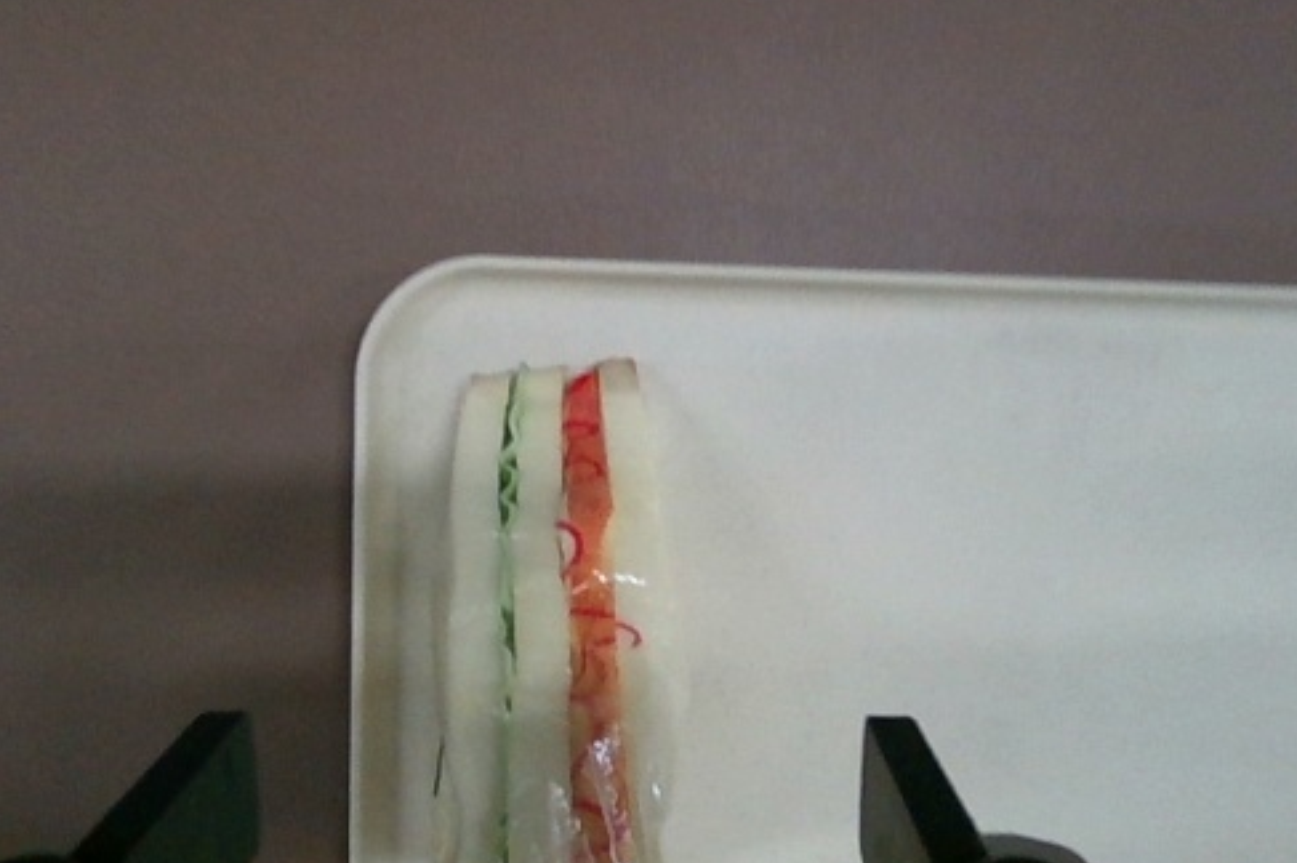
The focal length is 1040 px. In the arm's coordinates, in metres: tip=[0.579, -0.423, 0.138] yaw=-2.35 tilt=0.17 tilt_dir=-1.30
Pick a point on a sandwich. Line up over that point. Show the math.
Sandwich: pixel (552, 667)
Spot straight below the gripper: (561, 622)
Error right in the picture ≈ -0.001 m
Error up in the picture ≈ -0.008 m
Picture right, in the arm's axes = (cos(yaw), sin(yaw)) = (cos(-2.35), sin(-2.35)) = (-0.703, -0.711)
Picture up, in the arm's axes = (-sin(yaw), cos(yaw)) = (0.711, -0.703)
Move = error right × picture right + error up × picture up = -0.001 × (-0.703, -0.711) + (-0.008) × (0.711, -0.703) = (-0.005, 0.006) m
Goal = tip + move = (0.579, -0.423) + (-0.005, 0.006) = (0.574, -0.417) m
Length of the move = √((-0.005)² + 0.006²) = 0.008 m
Lined up already (within 0.02 m)? 0.008 < 0.02, so yes
